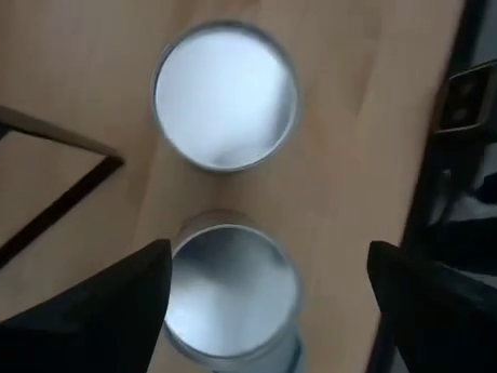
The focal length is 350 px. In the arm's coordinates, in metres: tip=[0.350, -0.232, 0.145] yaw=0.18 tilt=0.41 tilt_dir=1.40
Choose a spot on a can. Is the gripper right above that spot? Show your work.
Can: pixel (232, 287)
Where the gripper would land: (251, 243)
Gap right in the image ≈ -0.008 m
Gap up in the image ≈ -0.020 m
Image right, in the arm's axes = (cos(yaw), sin(yaw)) = (cos(0.18), sin(0.18)) = (0.984, 0.179)
Image up, in the arm's axes = (-sin(yaw), cos(yaw)) = (-0.179, 0.984)
Move = gap right × image right + gap up × image up = -0.008 × (0.984, 0.179) + (-0.020) × (-0.179, 0.984) = (-0.004, -0.021) m
Target = tip + move = (0.350, -0.232) + (-0.004, -0.021) = (0.346, -0.253) m
Length of the move = √((-0.004)² + (-0.021)²) = 0.021 m
Lined up (within 0.02 m)? 0.021 ≥ 0.02, so no
